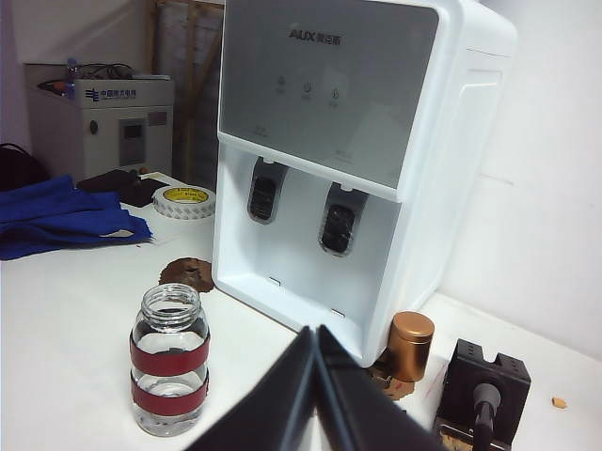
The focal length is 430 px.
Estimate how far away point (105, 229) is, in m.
0.629
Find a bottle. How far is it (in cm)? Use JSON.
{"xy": [168, 362], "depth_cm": 33.9}
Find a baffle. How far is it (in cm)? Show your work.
Position in the image: (339, 218)
Edges: (333, 252), (343, 205)
Size in the image = √((343 - 333)² + (252 - 205)²) = 48 px
Actual size ≈ 5.1 cm
Distance from the camera = focal length · actual size / size in the image = 430 · 5.1 / 48 = 45.7 cm
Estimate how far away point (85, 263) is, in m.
0.588
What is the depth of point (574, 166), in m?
0.536
